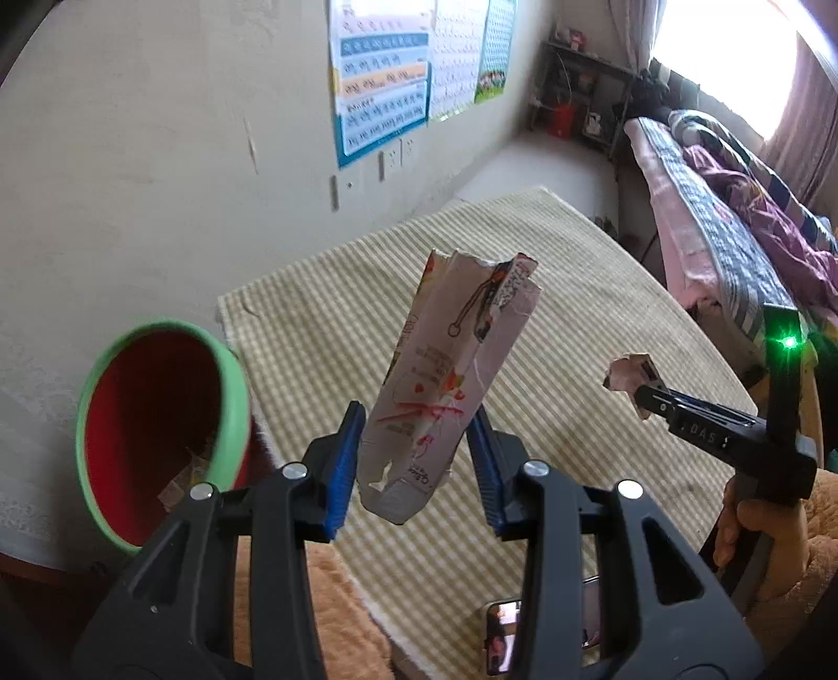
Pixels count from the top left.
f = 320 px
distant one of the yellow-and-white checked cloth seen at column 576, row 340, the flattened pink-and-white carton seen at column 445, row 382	yellow-and-white checked cloth
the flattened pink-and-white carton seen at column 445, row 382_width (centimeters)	3.4
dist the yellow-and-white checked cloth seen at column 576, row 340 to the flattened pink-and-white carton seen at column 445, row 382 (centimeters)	27.4
